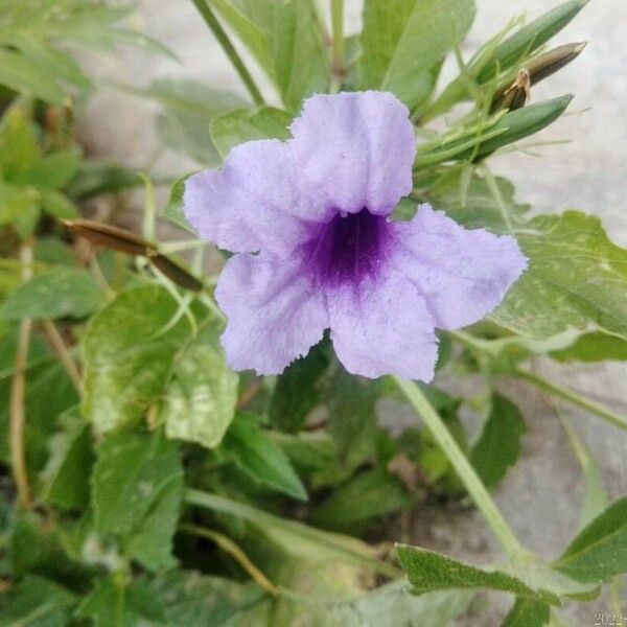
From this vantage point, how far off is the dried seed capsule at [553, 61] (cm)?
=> 18.5 centimetres.
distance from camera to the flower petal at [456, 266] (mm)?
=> 172 millimetres.
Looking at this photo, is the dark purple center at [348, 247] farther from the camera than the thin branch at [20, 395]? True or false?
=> False.
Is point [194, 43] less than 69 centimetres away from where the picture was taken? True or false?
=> True.
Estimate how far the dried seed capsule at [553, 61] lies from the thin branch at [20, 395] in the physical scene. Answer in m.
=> 0.142 metres.
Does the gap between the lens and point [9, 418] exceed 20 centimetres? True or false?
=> True.
